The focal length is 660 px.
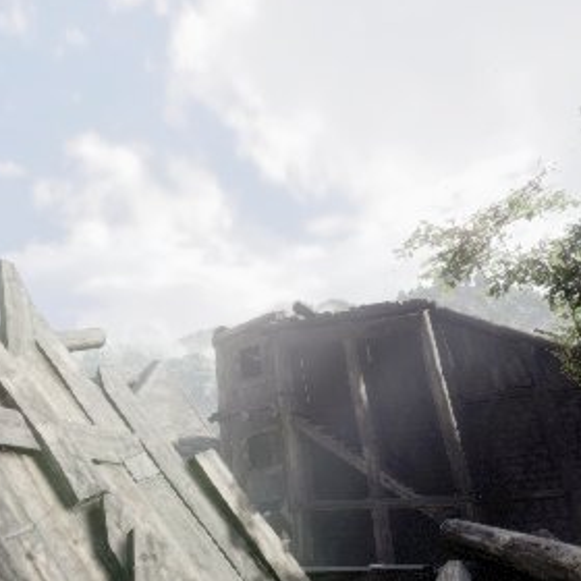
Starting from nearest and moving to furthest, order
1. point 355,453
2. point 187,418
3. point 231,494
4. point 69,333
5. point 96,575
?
1. point 96,575
2. point 231,494
3. point 69,333
4. point 355,453
5. point 187,418

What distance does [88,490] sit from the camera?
5196mm

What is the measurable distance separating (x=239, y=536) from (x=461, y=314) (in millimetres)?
17621

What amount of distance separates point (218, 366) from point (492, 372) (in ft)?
28.0

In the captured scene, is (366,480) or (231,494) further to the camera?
(366,480)

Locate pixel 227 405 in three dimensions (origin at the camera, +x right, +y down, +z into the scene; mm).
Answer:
(-2223, 3826, 22292)

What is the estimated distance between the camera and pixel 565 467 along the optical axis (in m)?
21.0

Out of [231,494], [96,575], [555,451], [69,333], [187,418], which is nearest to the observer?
[96,575]

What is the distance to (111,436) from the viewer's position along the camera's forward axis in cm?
597

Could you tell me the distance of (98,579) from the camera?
4.77 meters

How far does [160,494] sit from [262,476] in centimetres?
1584

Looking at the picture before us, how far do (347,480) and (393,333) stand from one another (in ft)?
17.1

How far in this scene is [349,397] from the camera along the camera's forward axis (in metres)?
23.3

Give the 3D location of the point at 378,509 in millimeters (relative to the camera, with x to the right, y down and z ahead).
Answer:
(2272, 6137, 20008)

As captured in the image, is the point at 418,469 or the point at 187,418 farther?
the point at 187,418

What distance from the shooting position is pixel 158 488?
6.00 m

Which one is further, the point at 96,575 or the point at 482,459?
the point at 482,459

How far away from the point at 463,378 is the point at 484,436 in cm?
179

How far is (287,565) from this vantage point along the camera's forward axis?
637 centimetres

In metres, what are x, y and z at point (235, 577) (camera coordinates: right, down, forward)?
(-0.51, 2.44, 5.84)

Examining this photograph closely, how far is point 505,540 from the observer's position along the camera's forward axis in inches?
321

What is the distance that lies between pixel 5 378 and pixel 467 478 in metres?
16.4

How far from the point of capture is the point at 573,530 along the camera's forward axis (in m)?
20.7
